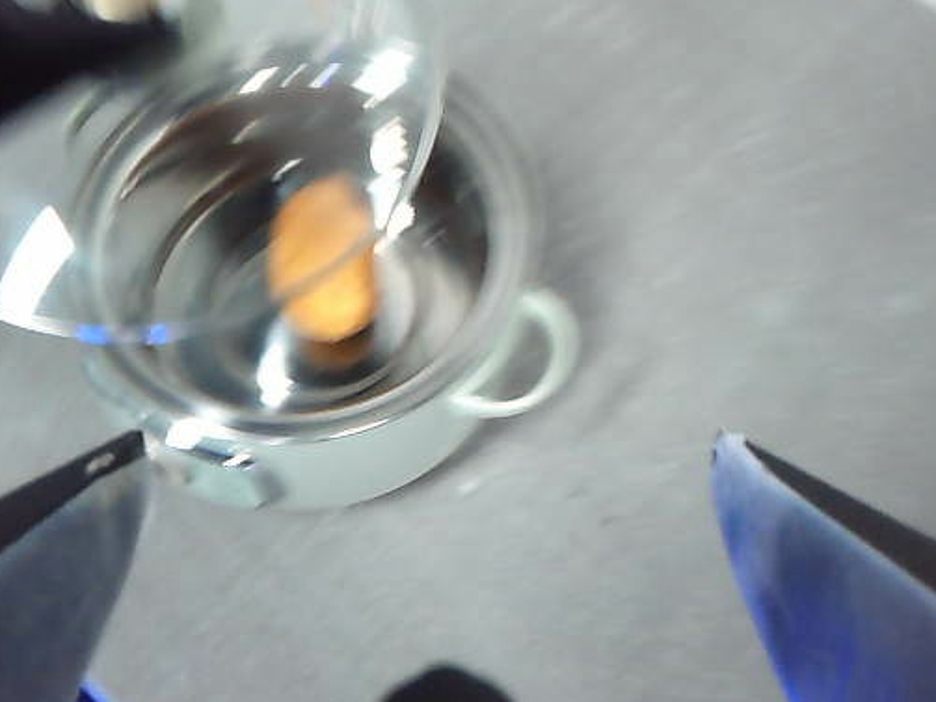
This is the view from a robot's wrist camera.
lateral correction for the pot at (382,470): Left
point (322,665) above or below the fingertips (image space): Below
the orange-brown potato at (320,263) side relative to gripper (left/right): Left
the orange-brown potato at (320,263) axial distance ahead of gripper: 31.7 centimeters
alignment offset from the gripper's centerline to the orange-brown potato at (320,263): Left by 6.1 centimeters, then down by 8.0 centimeters
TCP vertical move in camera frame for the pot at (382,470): Down
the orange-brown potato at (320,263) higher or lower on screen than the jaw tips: Higher
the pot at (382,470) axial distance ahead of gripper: 25.9 centimeters
